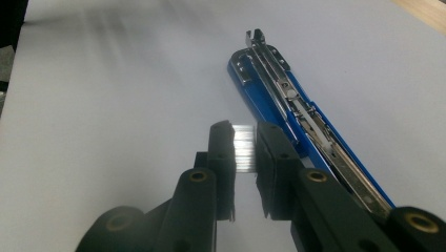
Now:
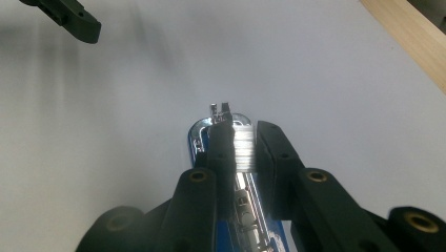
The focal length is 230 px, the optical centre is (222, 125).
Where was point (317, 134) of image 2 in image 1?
[330, 52]
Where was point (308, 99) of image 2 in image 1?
[317, 31]
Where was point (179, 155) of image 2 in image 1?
[226, 78]
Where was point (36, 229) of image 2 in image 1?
[128, 136]
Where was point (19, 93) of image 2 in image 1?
[84, 57]
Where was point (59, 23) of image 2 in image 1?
moved
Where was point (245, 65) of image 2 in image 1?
[261, 16]
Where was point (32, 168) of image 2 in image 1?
[111, 101]
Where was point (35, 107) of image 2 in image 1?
[100, 64]
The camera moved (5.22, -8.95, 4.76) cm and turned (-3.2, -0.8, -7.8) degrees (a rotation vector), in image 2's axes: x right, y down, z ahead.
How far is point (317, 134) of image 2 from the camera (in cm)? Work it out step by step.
Same point in image 1: (330, 52)
Lens distortion: small
Without the rotation = (330, 52) rotated by (3.2, 0.8, 7.8) degrees = (346, 53)
Disparity in y = 53 - 134 = -81 px
Pixels from centre = 53 - 125 = -72 px
Depth = (focal length × move down - pixels from centre × move ahead) / disparity = (230 × (-8.95) - (-72) × 4.76) / (-81) = (-2058.5 - (-342.72)) / (-81) = -1715.78 / (-81) = 21.2 cm
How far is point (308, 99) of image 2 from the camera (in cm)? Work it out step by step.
Same point in image 1: (317, 31)
Lens distortion: small
Without the rotation = (317, 31) rotated by (3.2, 0.8, 7.8) degrees = (336, 30)
Disparity in y = 30 - 99 = -69 px
Pixels from centre = 30 - 125 = -95 px
Depth = (focal length × move down - pixels from centre × move ahead) / disparity = (230 × (-8.95) - (-95) × 4.76) / (-69) = (-2058.5 - (-452.2)) / (-69) = -1606.3 / (-69) = 23.3 cm
